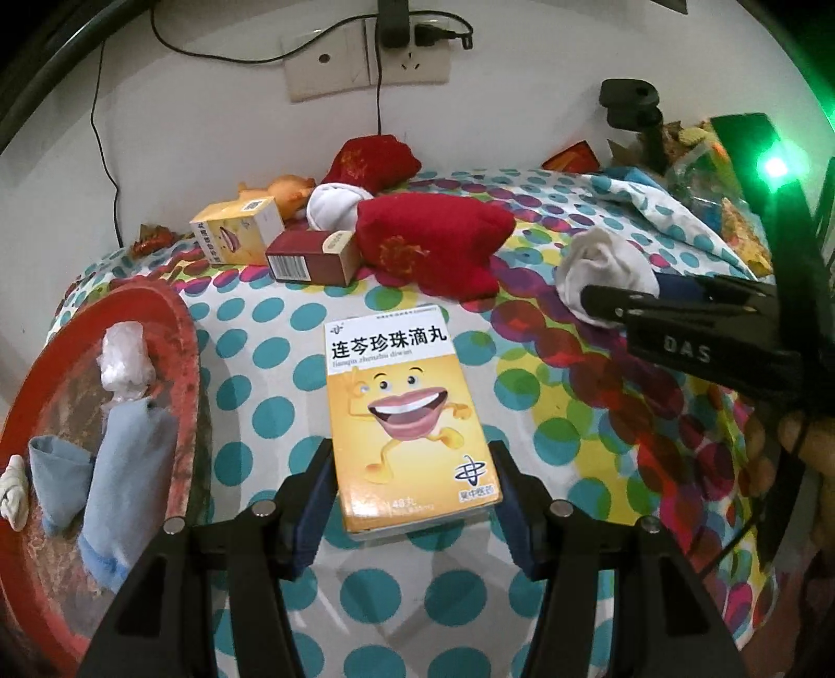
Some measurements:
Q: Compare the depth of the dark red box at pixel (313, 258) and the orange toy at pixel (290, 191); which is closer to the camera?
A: The dark red box.
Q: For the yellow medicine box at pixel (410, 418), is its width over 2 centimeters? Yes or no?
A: Yes.
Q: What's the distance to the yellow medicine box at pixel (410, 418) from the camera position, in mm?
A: 104 millimeters.
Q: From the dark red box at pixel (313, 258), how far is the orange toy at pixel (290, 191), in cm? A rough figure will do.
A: 12 centimeters.
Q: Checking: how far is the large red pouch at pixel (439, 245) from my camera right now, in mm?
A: 169 millimeters.
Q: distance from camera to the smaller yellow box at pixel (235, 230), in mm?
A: 208 millimeters.
